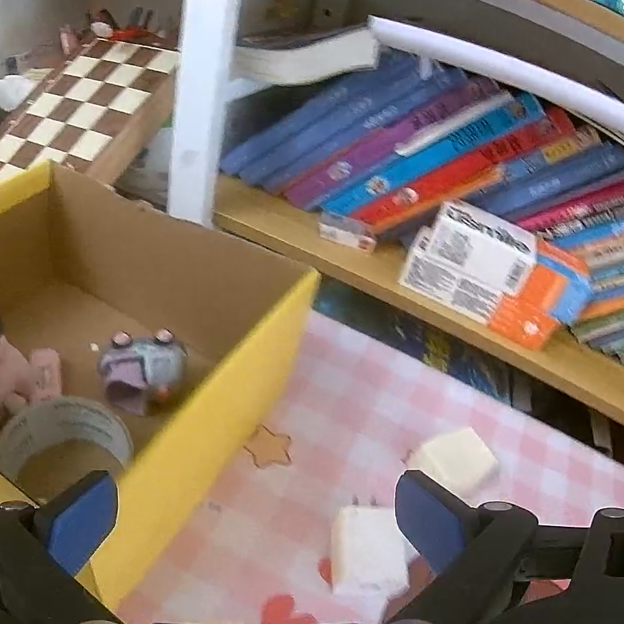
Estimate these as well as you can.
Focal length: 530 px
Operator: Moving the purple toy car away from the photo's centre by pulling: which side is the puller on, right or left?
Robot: left
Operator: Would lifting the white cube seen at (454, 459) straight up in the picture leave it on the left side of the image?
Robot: no
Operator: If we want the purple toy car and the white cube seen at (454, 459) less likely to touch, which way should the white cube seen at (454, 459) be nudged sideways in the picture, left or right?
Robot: right
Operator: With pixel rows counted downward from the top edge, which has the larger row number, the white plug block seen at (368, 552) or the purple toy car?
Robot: the white plug block
